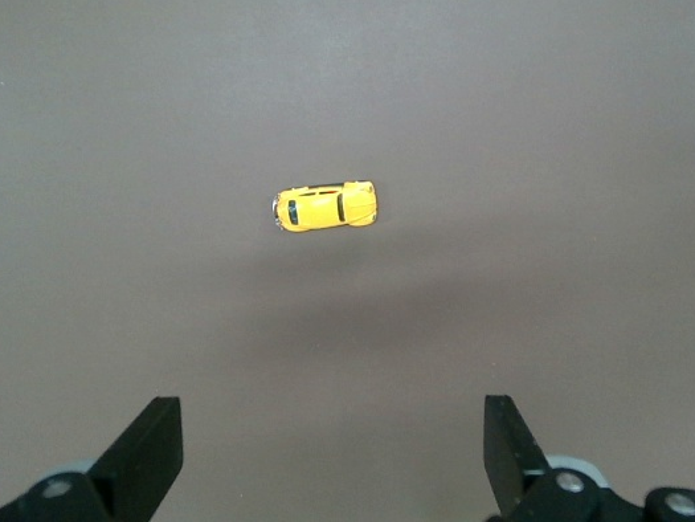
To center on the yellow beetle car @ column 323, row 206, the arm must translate left.
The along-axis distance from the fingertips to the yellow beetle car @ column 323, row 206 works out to 14 in.
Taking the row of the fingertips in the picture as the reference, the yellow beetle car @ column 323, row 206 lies above it.
